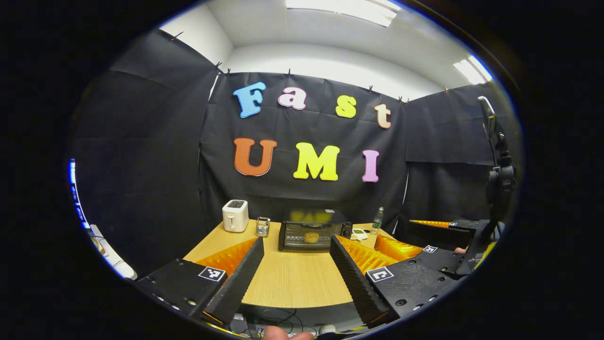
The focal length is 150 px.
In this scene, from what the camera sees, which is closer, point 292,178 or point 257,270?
point 257,270

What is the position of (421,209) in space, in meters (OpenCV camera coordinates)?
(0.963, 0.331, 0.913)

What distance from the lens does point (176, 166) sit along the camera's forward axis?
2.160 ft

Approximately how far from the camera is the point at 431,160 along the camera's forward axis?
915 mm

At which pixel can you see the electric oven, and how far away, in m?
[313, 230], 0.620 m

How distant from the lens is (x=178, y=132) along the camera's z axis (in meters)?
0.636

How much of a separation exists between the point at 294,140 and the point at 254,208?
2.046 feet

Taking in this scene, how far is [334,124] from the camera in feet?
3.565

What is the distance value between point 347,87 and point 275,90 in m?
0.637

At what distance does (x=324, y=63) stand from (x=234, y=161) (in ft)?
4.251

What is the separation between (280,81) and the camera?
3.347 feet

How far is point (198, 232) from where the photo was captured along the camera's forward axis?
0.865 meters

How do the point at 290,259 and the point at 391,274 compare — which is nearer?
the point at 391,274

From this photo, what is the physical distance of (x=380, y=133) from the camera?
1.119 metres

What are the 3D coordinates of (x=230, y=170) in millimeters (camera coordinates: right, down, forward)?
(-505, -26, 973)

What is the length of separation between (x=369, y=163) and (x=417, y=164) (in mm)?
461

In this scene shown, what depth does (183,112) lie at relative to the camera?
0.634 meters

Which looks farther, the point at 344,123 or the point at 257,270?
the point at 344,123
